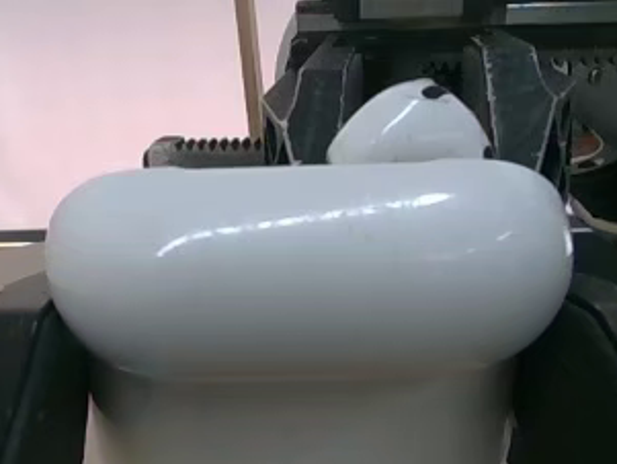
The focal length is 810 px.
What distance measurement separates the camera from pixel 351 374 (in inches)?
3.23

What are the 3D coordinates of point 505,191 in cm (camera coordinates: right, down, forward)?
(1.8, -0.4, 7.9)

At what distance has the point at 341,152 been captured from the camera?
0.349 feet

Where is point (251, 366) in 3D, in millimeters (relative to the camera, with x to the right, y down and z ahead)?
(-6, 13, 79)

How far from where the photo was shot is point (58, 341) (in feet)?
0.260

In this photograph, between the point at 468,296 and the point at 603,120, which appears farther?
the point at 603,120

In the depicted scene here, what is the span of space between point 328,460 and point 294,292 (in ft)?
0.091

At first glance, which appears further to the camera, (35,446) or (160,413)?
(160,413)

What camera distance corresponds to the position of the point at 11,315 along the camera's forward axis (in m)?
0.079

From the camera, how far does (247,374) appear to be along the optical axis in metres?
0.081

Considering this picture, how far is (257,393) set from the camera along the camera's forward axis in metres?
0.088

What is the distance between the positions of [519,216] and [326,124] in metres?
0.063

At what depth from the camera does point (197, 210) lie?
77 millimetres

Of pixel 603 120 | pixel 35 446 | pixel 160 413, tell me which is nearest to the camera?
pixel 35 446

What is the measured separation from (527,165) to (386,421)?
0.046m

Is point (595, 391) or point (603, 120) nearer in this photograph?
point (595, 391)

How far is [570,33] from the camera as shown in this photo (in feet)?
0.496

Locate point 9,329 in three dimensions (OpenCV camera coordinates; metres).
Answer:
(-0.030, 0.010, 0.077)

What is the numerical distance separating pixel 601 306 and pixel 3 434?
5.6 centimetres

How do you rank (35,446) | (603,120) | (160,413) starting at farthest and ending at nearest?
(603,120) → (160,413) → (35,446)

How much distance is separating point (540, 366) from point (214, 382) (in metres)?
0.034

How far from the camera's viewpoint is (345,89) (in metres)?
0.145
